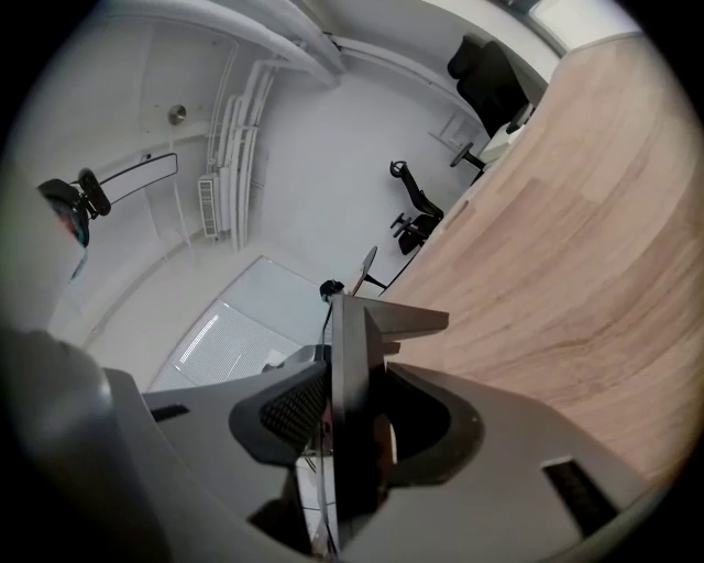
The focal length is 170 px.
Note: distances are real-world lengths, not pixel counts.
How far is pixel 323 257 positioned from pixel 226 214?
67.38 inches

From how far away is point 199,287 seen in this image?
1.985 metres

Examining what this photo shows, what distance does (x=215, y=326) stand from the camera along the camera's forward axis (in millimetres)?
1861

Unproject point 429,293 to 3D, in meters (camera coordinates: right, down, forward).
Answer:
(0.189, 0.028, 0.395)

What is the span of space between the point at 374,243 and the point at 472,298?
2261 millimetres

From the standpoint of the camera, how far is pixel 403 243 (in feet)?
6.380

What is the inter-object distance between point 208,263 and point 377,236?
2777 mm

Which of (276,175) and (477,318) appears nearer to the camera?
(477,318)

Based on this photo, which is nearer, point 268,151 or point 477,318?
point 477,318

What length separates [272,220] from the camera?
8.544ft

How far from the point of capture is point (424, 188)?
180.2 cm

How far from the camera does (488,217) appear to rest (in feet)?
0.939

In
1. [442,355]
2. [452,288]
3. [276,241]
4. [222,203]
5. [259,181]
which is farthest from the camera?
[276,241]

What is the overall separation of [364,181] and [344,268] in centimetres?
142.7

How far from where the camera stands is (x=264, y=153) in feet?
6.309

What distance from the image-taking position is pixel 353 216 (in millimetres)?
2256

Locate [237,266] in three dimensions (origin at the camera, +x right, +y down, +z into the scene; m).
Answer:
(-1.976, -0.259, 2.473)
